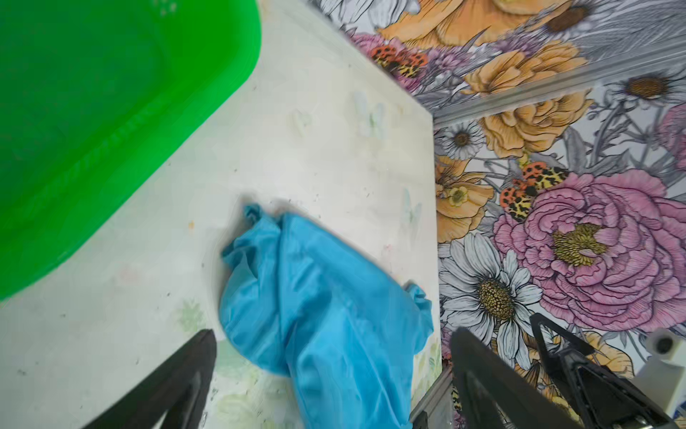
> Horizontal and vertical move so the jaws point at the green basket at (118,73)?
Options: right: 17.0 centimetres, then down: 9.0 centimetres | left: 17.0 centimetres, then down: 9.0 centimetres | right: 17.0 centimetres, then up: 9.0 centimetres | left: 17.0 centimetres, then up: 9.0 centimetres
left: 17.0 centimetres, then up: 9.0 centimetres
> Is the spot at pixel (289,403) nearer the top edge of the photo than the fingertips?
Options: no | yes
no
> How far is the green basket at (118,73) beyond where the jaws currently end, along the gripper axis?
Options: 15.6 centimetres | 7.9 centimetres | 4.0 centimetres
15.6 centimetres
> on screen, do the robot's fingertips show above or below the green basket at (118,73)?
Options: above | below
below
